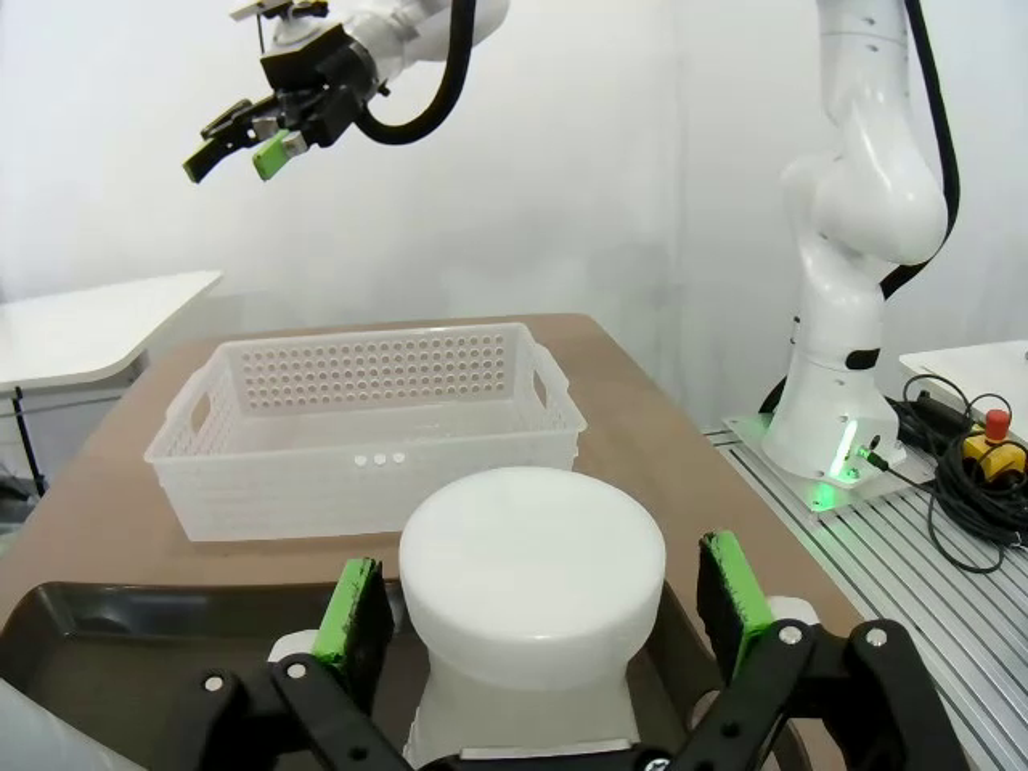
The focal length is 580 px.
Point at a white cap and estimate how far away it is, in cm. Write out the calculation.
Position in the image: (534, 566)
Edges: (402, 578), (662, 578)
Size in the image = 662 − 402 = 260 px
True size ≈ 5.3 cm
Depth = focal length × true size / size in the image = 580 × 5.3 / 260 = 11.8 cm
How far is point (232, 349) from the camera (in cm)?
48.8
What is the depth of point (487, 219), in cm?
126.8
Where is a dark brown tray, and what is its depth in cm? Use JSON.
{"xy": [101, 654], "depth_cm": 25.0}
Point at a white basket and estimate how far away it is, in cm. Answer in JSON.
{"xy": [301, 474], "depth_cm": 33.4}
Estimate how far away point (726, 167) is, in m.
1.30
